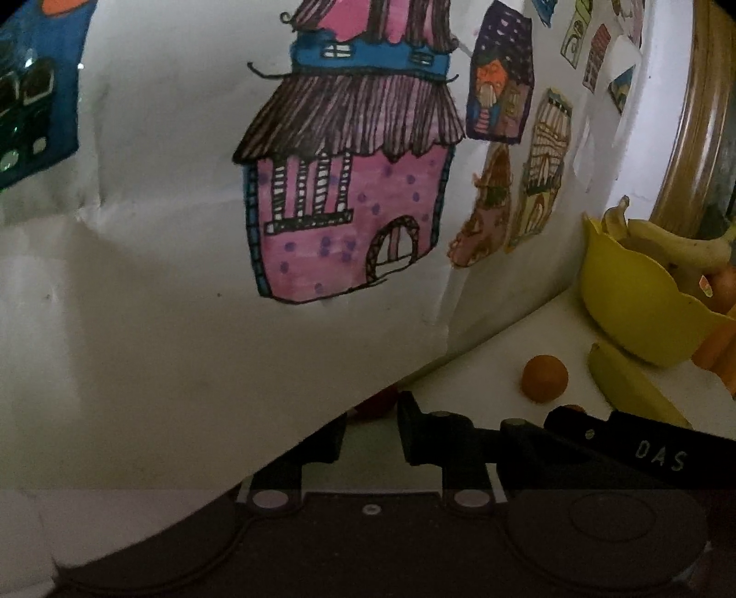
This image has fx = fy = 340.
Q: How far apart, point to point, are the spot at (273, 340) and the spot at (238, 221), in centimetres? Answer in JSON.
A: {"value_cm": 3.9}
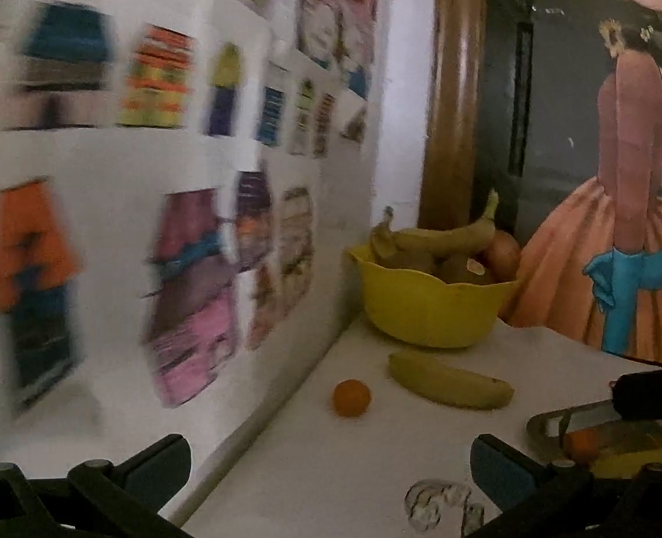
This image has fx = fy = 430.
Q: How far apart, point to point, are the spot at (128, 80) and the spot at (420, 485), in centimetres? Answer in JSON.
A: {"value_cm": 29.4}
